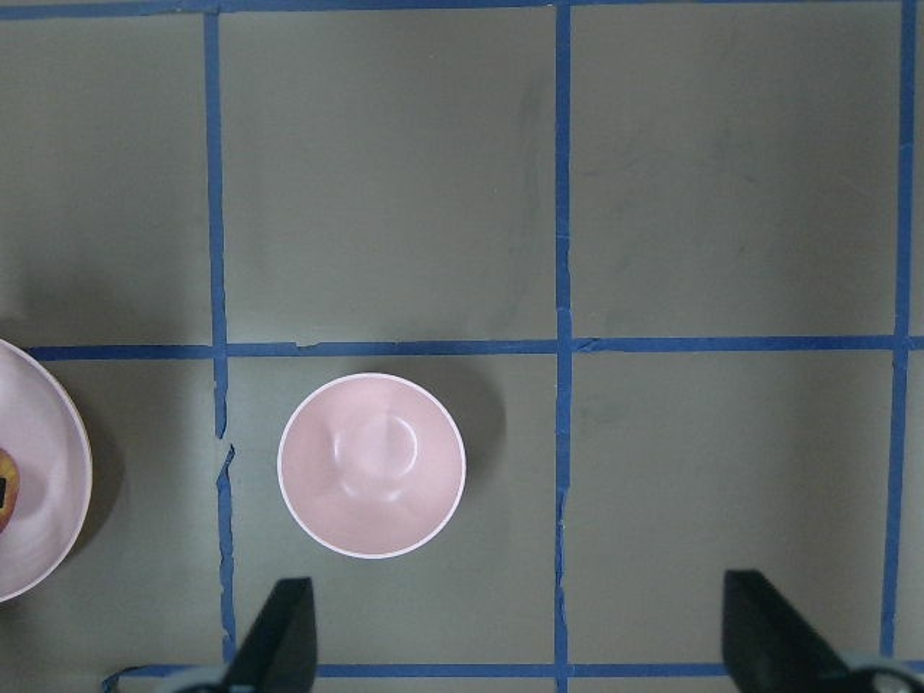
Input: How far must the fingertips go to be at the bowl at pixel 371,465 (centimetres)? Spell it out.
Output: thirty-two centimetres
